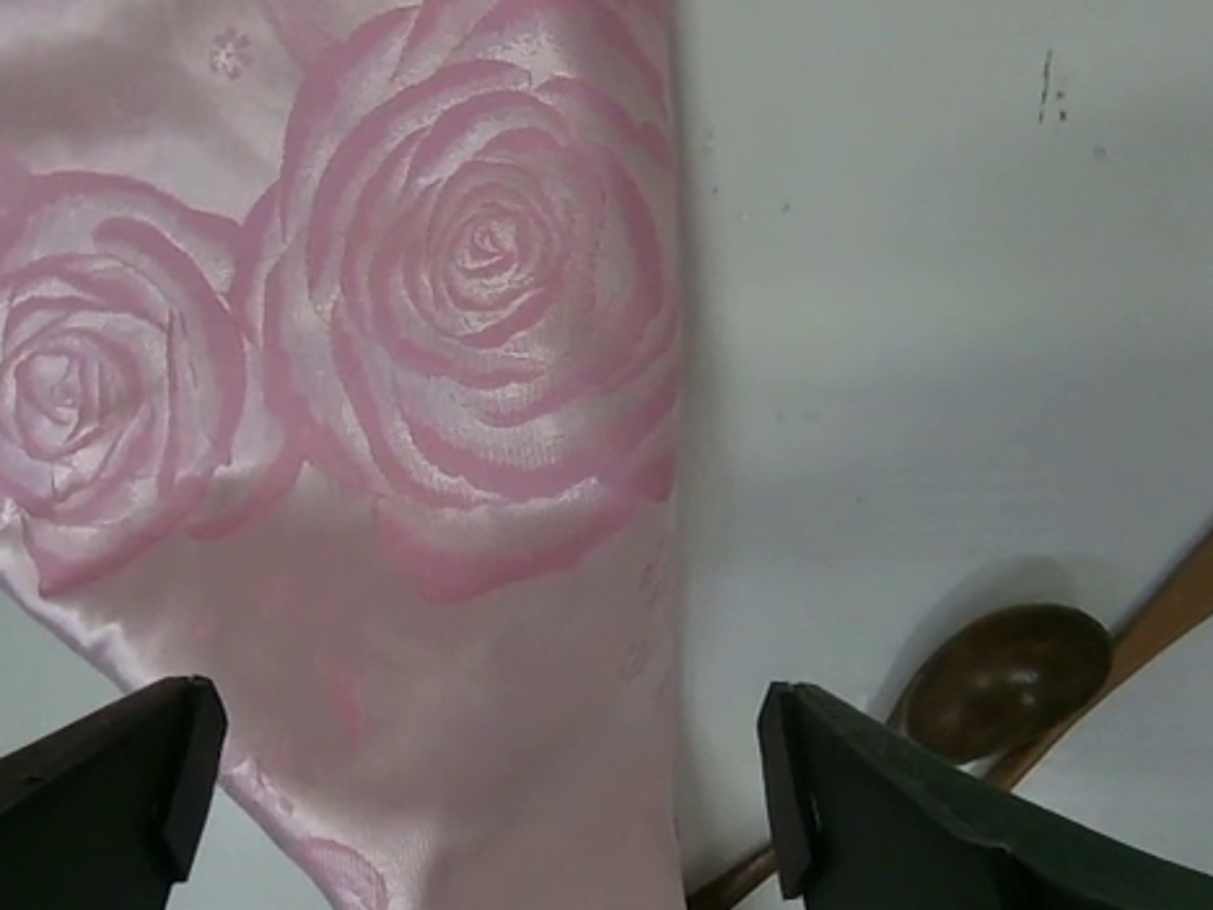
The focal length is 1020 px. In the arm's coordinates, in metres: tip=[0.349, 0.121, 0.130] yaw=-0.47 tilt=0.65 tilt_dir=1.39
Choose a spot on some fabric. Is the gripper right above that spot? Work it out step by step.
Fabric: at (229, 294)
Going straight down, the gripper lands at: (587, 559)
Offset right in the picture ≈ -0.086 m
Offset up in the picture ≈ 0.059 m
Picture right, in the arm's axes = (cos(yaw), sin(yaw)) = (cos(-0.47), sin(-0.47)) = (0.892, -0.453)
Picture up, in the arm's axes = (-sin(yaw), cos(yaw)) = (0.453, 0.892)
Move = offset right · picture right + offset up · picture up = -0.086 · (0.892, -0.453) + 0.059 · (0.453, 0.892) = (-0.050, 0.092) m
Target = tip + move = (0.349, 0.121) + (-0.050, 0.092) = (0.299, 0.213) m
Distance to move = √((-0.050)² + 0.092²) = 0.105 m
Lined up (within 0.02 m)? 0.105 ≥ 0.02, so no
